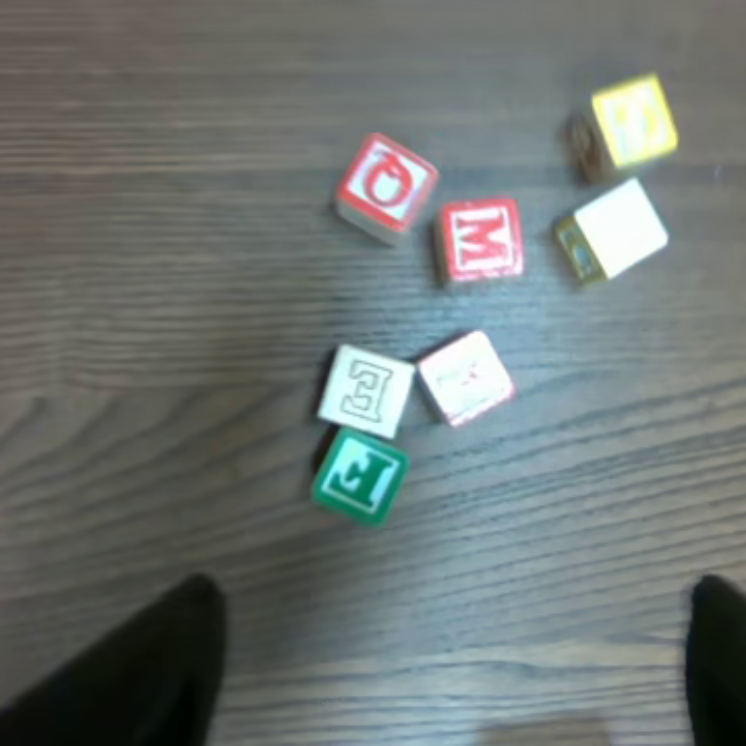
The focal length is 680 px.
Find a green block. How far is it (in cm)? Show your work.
Position in the image: (357, 479)
Edge pixels: (323, 460), (397, 494)
Span in pixels = √((397 - 323)² + (494 - 460)²) = 81 px
Real span ≈ 3.1 cm
Depth = focal length × real span / span in pixels = 680 × 3.1 / 81 = 26.0 cm
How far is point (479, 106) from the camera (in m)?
0.29
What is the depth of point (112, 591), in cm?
27.3
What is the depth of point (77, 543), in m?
0.27
